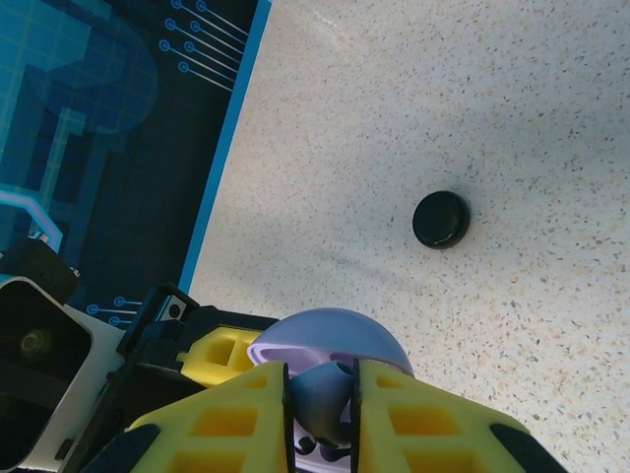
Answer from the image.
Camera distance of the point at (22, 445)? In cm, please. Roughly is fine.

Approximately 11 centimetres.

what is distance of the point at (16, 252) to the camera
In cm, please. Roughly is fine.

Approximately 11 centimetres.

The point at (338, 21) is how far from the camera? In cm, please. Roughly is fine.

Approximately 51 centimetres.

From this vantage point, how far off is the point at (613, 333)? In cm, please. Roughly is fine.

Approximately 23 centimetres.

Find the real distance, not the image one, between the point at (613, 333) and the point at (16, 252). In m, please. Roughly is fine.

Approximately 0.30 metres.

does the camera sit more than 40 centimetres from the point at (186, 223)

Yes.

